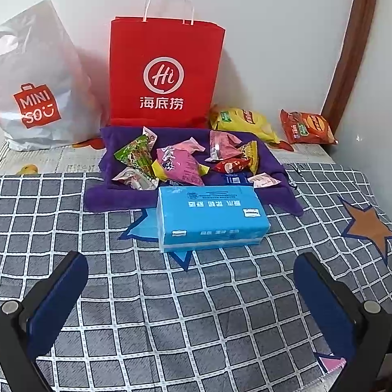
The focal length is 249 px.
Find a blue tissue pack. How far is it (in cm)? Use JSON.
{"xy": [211, 218], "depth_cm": 33.9}
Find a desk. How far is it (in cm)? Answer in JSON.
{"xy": [154, 307], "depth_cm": 28.1}
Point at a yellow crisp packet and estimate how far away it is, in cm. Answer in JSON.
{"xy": [243, 123], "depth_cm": 62.1}
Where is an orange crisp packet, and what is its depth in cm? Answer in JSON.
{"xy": [306, 127], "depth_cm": 68.1}
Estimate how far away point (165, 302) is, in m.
0.29
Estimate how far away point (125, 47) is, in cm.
42.5
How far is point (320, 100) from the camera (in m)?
0.74
